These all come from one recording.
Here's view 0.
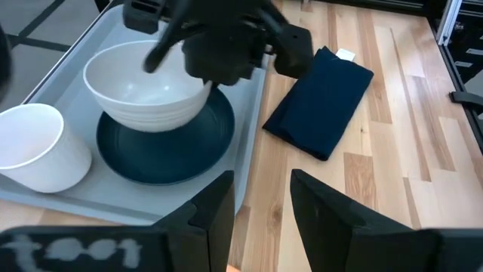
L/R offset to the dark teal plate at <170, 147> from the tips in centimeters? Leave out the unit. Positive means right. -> -11.8
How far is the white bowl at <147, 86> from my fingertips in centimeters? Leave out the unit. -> 27.7
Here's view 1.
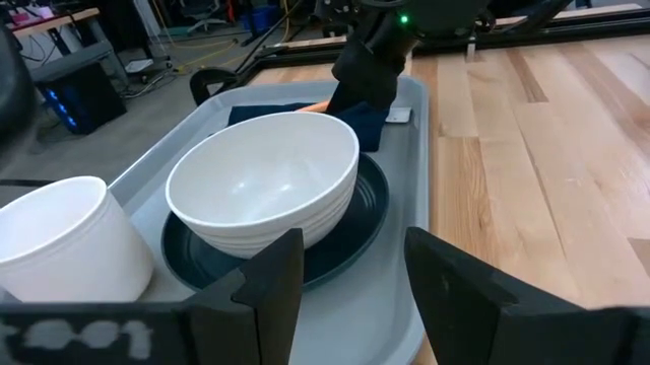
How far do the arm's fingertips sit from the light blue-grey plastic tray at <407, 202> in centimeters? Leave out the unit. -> 19.7
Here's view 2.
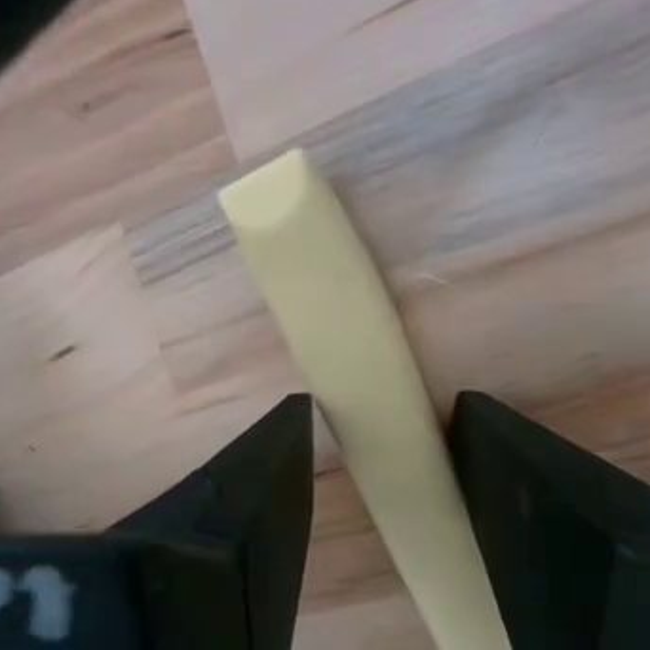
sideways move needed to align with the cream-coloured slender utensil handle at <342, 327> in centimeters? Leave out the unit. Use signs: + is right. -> -0.9
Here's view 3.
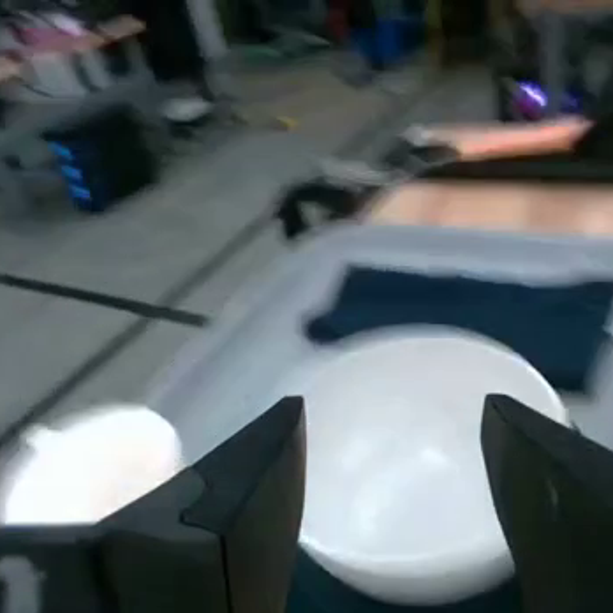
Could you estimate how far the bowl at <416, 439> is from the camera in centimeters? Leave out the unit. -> 34.2
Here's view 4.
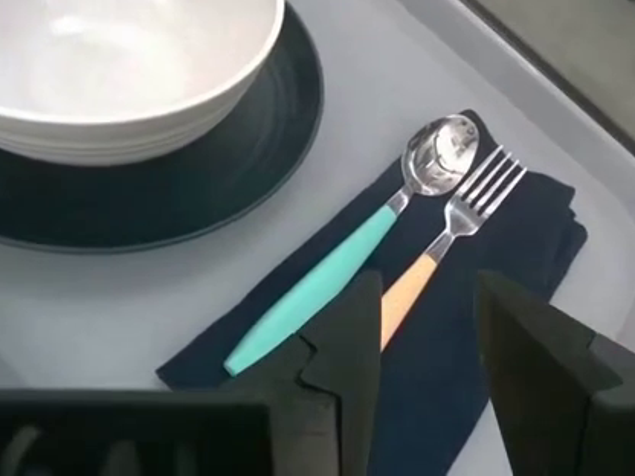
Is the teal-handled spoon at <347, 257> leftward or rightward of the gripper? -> left
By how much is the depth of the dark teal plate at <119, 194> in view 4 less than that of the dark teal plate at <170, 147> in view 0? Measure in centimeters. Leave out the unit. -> 14.6
